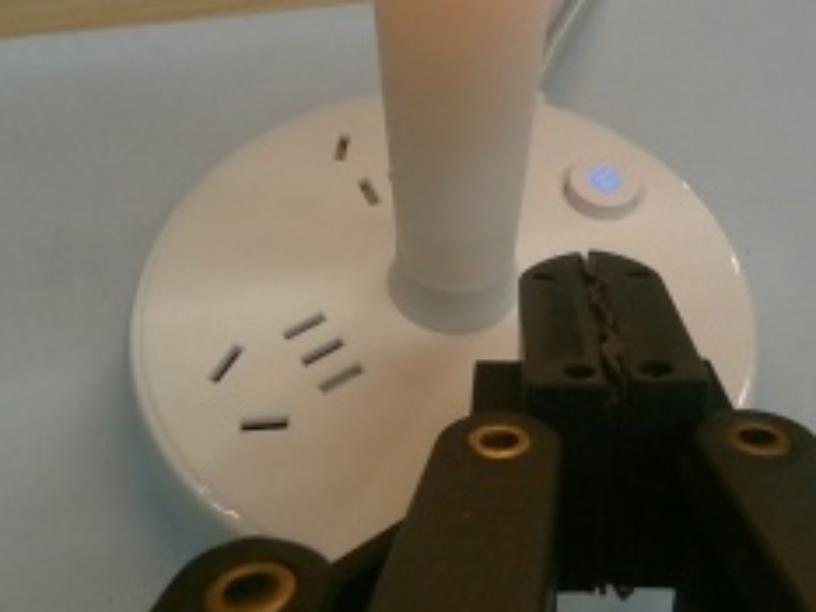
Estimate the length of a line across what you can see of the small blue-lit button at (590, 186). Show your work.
True size ≈ 1.5 cm
Edge pixels: (564, 180), (635, 198)
Size in pixels = √((635 - 564)² + (198 - 180)²) = 73 px
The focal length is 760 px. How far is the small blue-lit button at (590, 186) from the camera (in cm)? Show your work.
Depth = focal length · true size / size in pixels = 760 · 1.5 / 73 = 15.6 cm
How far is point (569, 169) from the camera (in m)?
0.161
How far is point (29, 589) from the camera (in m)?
0.134
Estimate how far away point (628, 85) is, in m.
0.231
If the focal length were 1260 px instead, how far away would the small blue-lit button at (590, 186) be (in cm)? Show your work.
Depth = focal length · true size / size in pixels = 1260 · 1.5 / 73 = 25.9 cm
